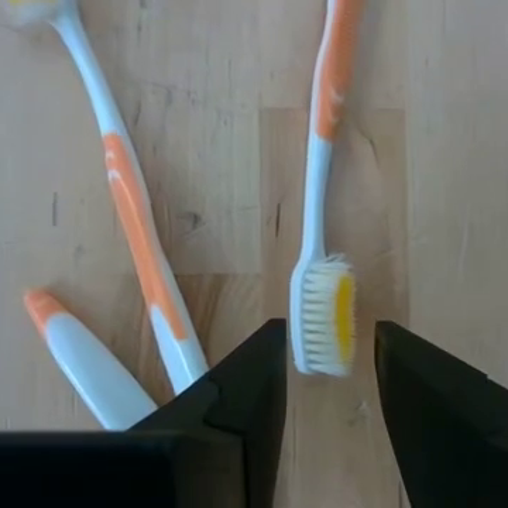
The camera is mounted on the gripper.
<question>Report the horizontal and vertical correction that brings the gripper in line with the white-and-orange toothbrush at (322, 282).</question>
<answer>0.2 centimetres left, 0.7 centimetres up.</answer>
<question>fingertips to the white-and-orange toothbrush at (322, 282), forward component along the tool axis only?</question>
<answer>1.6 centimetres.</answer>
